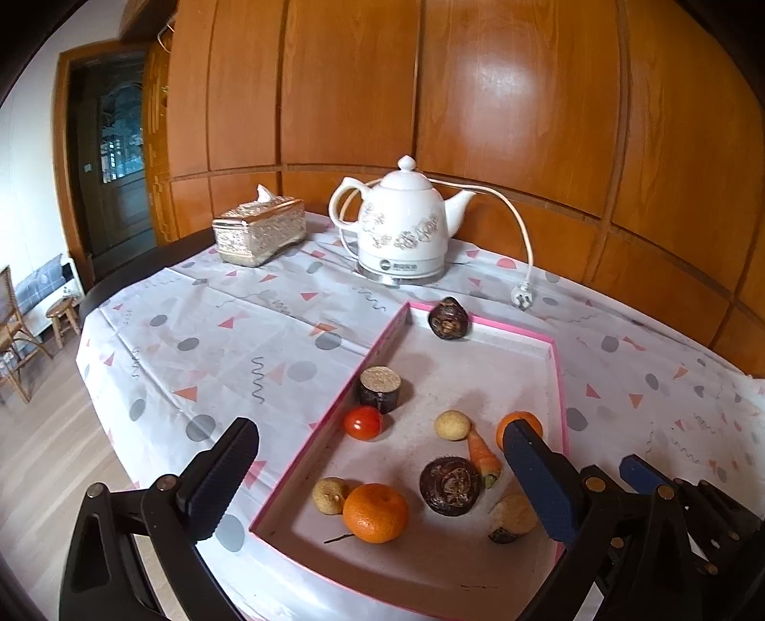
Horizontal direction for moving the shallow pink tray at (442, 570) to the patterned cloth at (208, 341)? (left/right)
Left
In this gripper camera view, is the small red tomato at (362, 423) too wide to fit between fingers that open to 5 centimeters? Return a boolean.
False
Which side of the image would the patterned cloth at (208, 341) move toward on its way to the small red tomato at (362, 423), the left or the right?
Right
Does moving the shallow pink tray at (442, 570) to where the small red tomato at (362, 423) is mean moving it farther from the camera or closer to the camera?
Farther
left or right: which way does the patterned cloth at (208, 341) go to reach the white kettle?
Right
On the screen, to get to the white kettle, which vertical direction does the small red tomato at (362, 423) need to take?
Up
